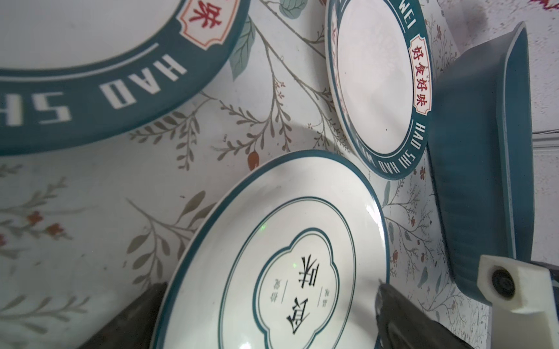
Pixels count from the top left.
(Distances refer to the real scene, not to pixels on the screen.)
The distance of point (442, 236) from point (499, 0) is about 34.9 cm.
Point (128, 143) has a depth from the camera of 8.8 cm.
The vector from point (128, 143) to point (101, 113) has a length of 1.8 cm.
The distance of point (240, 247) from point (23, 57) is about 10.5 cm.
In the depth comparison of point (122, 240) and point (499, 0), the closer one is point (122, 240).
